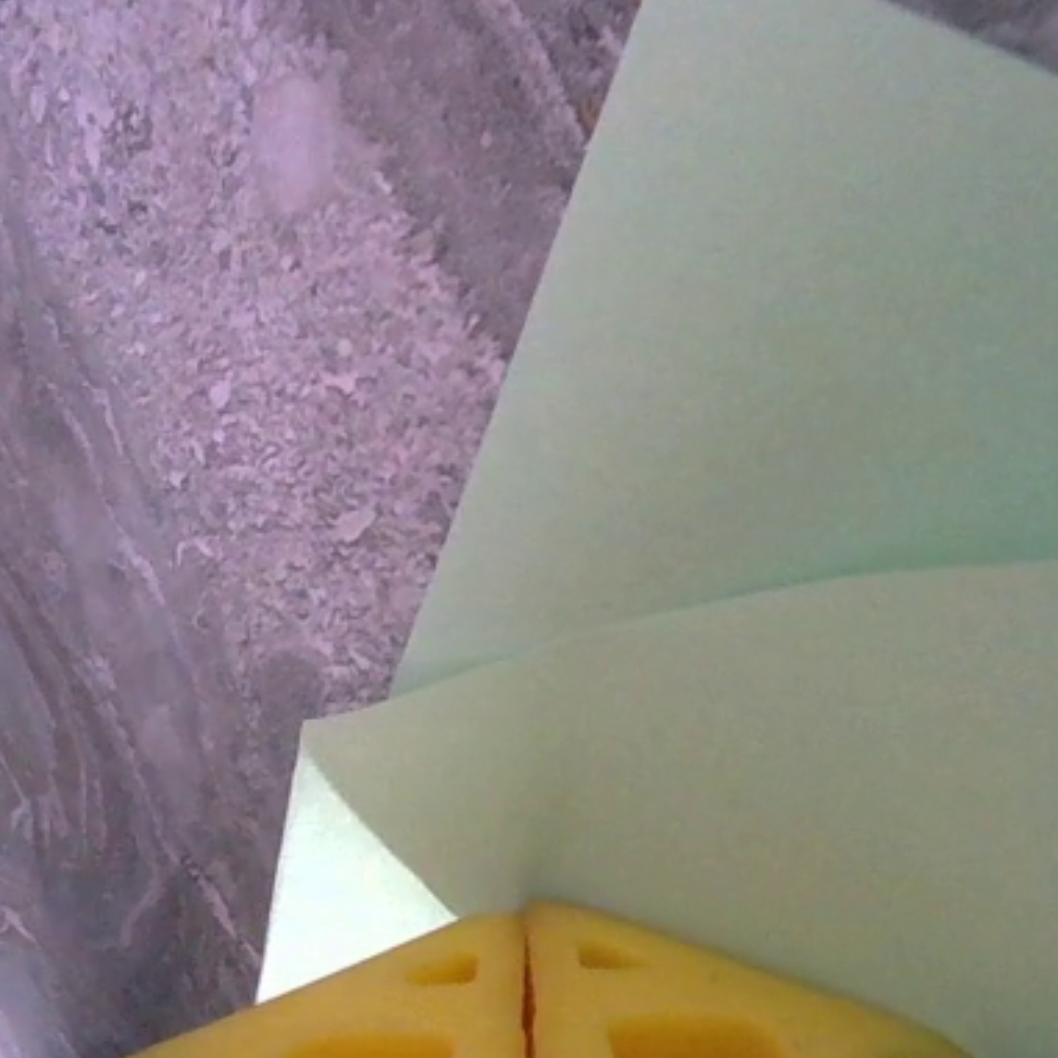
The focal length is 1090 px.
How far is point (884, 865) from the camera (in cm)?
6.9
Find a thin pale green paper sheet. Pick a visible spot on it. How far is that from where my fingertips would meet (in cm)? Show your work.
Where the fingertips would meet: at (540, 956), depth ≈ 9.3 cm
Thin pale green paper sheet: at (892, 306), depth ≈ 6.3 cm
Ahead = object depth − fingertip depth = 6.3 − 9.3 = -3.0 cm
Right of the fingertips ≈ 2.0 cm
Down from the fingertips ≈ -4.9 cm
Straight-line distance = √(ahead² + right² + down²) = √((-3.0)² + 2.0² + (-4.9)²) = 6.1 cm
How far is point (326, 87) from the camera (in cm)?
9.3
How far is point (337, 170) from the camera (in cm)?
9.4
